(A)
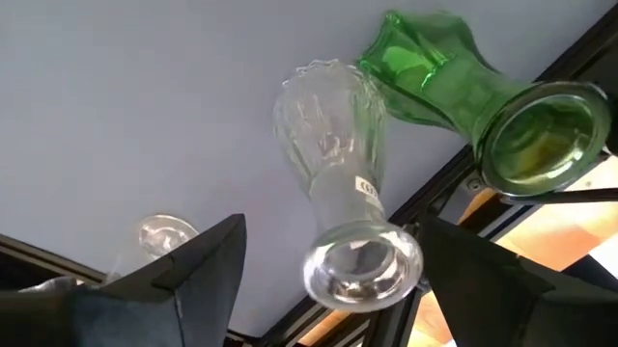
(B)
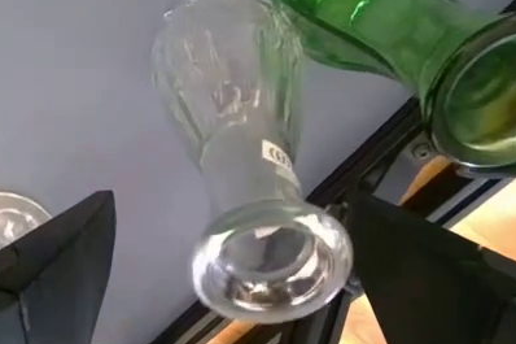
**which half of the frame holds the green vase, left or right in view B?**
right

